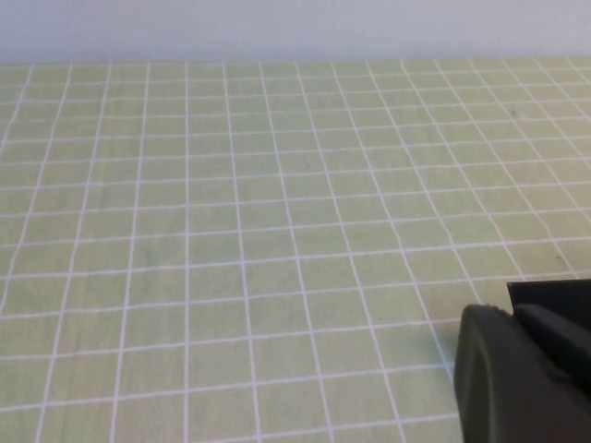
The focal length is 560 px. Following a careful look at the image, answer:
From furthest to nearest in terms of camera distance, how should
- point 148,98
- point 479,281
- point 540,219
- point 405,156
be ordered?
1. point 148,98
2. point 405,156
3. point 540,219
4. point 479,281

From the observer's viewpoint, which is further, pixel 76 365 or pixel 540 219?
pixel 540 219

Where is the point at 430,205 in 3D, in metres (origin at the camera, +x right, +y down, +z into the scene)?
(0.136, -0.024, 0.548)

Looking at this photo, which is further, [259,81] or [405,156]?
[259,81]

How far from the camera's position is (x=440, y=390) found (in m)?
0.402

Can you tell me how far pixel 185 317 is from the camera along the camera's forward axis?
1.450ft

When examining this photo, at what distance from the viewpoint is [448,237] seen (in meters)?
0.516

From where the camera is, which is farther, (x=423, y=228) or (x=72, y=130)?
(x=72, y=130)

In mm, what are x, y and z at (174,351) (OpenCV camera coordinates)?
(-88, 92, 419)

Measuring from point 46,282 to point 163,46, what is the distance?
15.46 inches

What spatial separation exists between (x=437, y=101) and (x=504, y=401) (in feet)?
2.171

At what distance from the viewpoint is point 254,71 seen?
2.399 feet

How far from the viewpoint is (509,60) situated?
0.771 meters

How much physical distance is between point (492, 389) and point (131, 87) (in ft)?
2.248

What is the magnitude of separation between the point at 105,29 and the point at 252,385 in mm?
522

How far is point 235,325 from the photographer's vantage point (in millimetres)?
437

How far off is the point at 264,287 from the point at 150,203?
0.503 ft

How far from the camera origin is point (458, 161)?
0.601 meters

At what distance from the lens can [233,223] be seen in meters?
0.521

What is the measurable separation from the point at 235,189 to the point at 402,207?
0.544 feet

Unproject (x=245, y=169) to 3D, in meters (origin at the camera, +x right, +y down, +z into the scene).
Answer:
(-0.049, -0.063, 0.581)

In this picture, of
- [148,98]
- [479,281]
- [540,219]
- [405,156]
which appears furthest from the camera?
[148,98]

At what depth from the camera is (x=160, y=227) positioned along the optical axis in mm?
515
